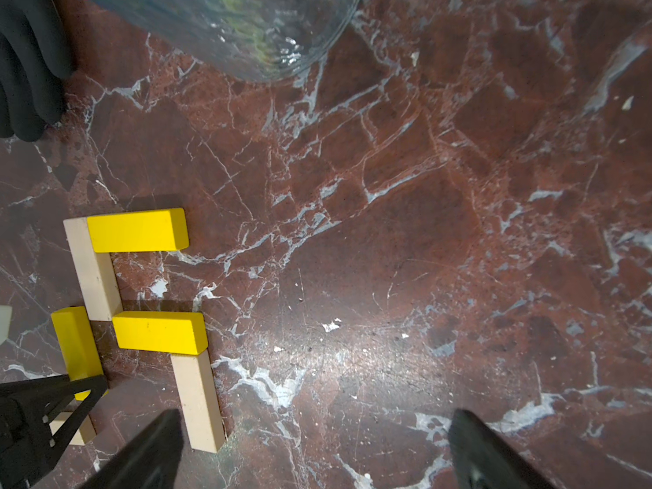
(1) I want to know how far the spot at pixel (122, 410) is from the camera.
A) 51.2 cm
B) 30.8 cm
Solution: B) 30.8 cm
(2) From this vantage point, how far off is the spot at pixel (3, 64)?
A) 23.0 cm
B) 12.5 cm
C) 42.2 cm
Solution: A) 23.0 cm
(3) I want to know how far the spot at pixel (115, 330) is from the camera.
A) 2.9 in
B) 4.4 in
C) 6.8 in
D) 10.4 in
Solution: D) 10.4 in
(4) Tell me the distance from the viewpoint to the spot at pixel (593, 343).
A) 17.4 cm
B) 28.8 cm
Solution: A) 17.4 cm
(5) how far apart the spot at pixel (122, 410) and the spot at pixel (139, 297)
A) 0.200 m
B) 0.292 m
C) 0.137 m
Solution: C) 0.137 m
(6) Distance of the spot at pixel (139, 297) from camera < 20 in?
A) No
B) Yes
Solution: B) Yes
